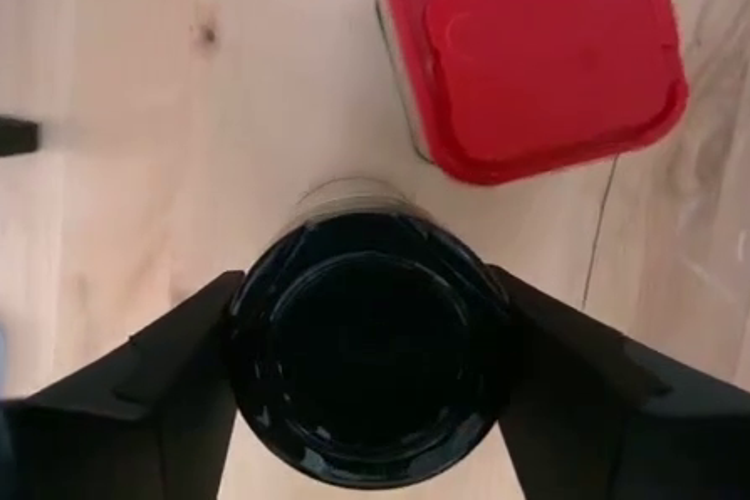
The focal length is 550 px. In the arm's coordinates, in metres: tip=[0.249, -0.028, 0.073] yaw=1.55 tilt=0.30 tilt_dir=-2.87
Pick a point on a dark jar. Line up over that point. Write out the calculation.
Dark jar: pixel (369, 341)
Going straight down, the gripper lands at: (363, 298)
Offset right in the image ≈ 0.001 m
Offset up in the image ≈ 0.000 m
Image right, in the arm's axes = (cos(yaw), sin(yaw)) = (cos(1.55), sin(1.55)) = (0.021, 1.000)
Image up, in the arm's axes = (-sin(yaw), cos(yaw)) = (-1.000, 0.021)
Move = offset right × image right + offset up × image up = 0.001 × (0.021, 1.000) + 0.000 × (-1.000, 0.021) = (0.000, 0.001) m
Target = tip + move = (0.249, -0.028) + (0.000, 0.001) = (0.249, -0.027) m
Length of the move = √(0.000² + 0.001²) = 0.001 m
Lined up already (within 0.02 m)? 0.001 < 0.02, so yes
